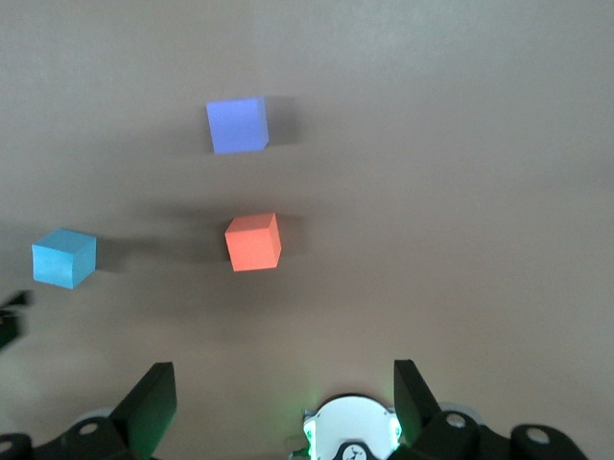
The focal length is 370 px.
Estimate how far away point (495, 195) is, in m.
0.52
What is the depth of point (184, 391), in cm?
70.9
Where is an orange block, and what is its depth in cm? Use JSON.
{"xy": [254, 242], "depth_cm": 50.3}
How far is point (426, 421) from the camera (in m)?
0.11
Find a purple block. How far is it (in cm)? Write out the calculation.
Position in the image: (237, 126)
Endpoints: (235, 100), (240, 151)
Apparent size = √((240 − 235)² + (151 − 100)²) = 51 px
Real size ≈ 5.9 cm
Distance from the camera = focal length × real size / apparent size = 370 × 5.9 / 51 = 42.8 cm
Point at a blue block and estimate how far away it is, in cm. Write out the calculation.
Position in the image: (63, 257)
Endpoints: (64, 229), (64, 287)
Apparent size = 287 − 229 = 58 px
Real size ≈ 8.9 cm
Distance from the camera = focal length × real size / apparent size = 370 × 8.9 / 58 = 56.8 cm
